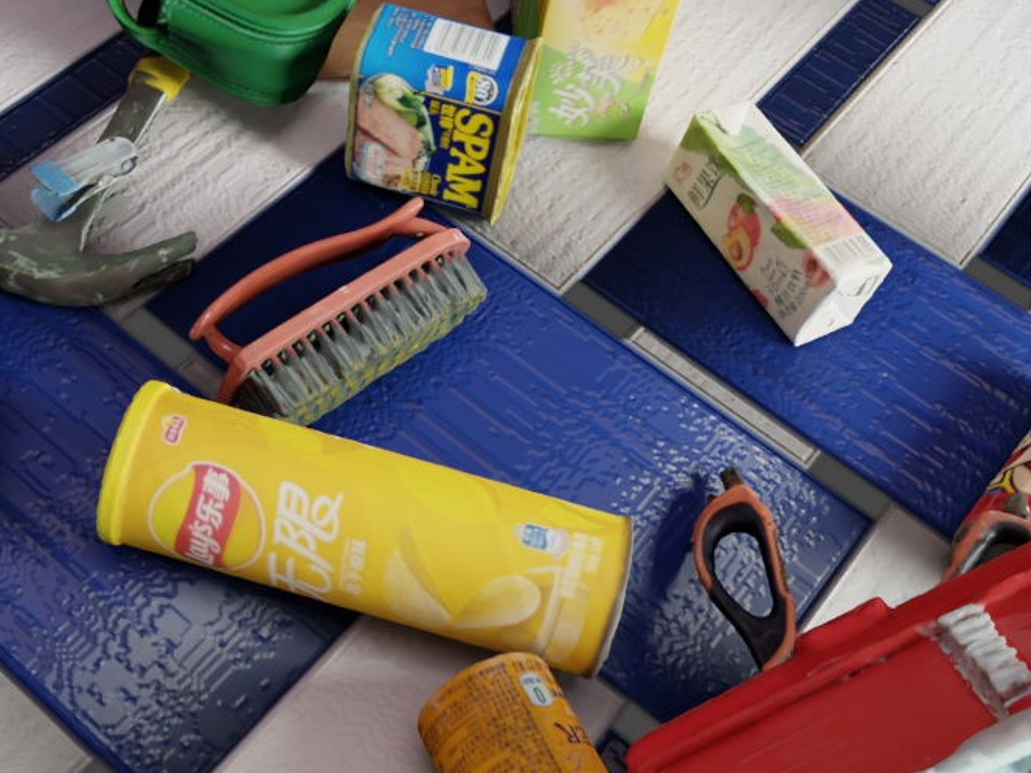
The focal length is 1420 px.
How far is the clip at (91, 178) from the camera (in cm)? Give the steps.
Edge pixels: (34, 203), (127, 137)
Real size across the line of sight ≈ 5.5 cm
Size in pixels = sqrt((127 - 34)^2 + (203 - 137)^2) = 114 px
Depth = focal length * real size / size in pixels = 1420 * 5.5 / 114 = 68.5 cm
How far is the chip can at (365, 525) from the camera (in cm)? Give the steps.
Edge pixels: (109, 454), (622, 606)
Real size across the line of sight ≈ 22.4 cm
Size in pixels = sqrt((622 - 109)^2 + (606 - 454)^2) = 535 px
Depth = focal length * real size / size in pixels = 1420 * 22.4 / 535 = 59.5 cm
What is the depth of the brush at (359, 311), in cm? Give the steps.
Edge pixels: (215, 399), (465, 234)
Real size across the line of sight ≈ 14.0 cm
Size in pixels = sqrt((465 - 215)^2 + (399 - 234)^2) = 300 px
Depth = focal length * real size / size in pixels = 1420 * 14.0 / 300 = 66.3 cm
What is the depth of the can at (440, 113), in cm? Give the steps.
Edge pixels: (456, 20), (410, 195)
Real size across the line of sight ≈ 9.1 cm
Size in pixels = sqrt((456 - 410)^2 + (195 - 20)^2) = 181 px
Depth = focal length * real size / size in pixels = 1420 * 9.1 / 181 = 71.4 cm
